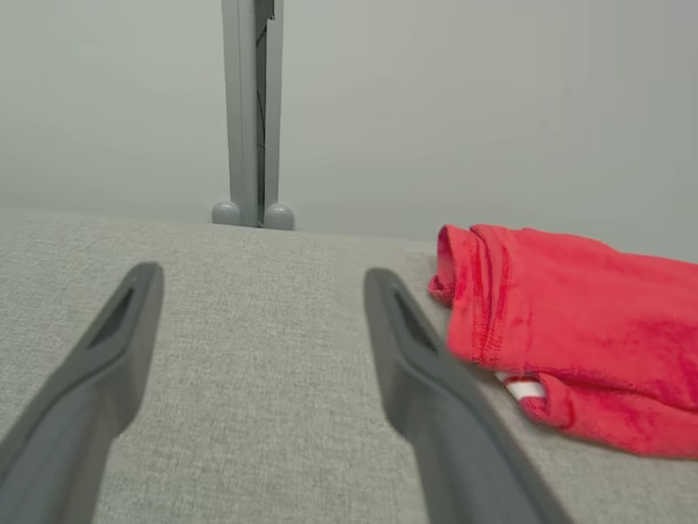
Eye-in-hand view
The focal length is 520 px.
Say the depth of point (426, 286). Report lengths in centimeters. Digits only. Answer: 32.0
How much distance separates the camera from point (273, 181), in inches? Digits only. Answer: 25.5
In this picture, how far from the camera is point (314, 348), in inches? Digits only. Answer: 10.0
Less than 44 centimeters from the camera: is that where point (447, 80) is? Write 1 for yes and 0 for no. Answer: 0
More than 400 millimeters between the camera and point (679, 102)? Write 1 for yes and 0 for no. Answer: 1
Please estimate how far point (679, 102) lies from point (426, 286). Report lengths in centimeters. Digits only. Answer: 43.3
